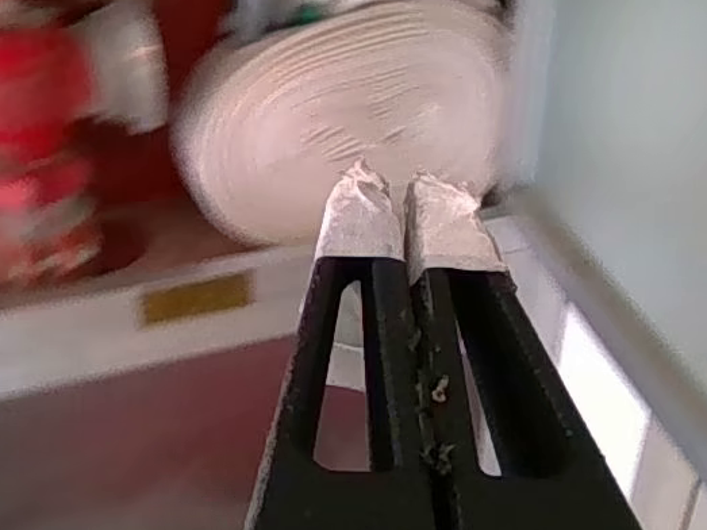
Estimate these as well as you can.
Operator: Give me the range from the camera to pixel 214,26. Round it.
Robot: 74cm
Operator: Give me the range from the camera to pixel 126,176. Round it.
Robot: 79cm
Operator: Give me the range from the camera to pixel 62,98. Round it.
Robot: 63cm
Operator: Give me the range from the camera to pixel 265,295. Round it.
Robot: 72cm
Operator: Give me the range from the camera to pixel 107,54. Round it.
Robot: 63cm
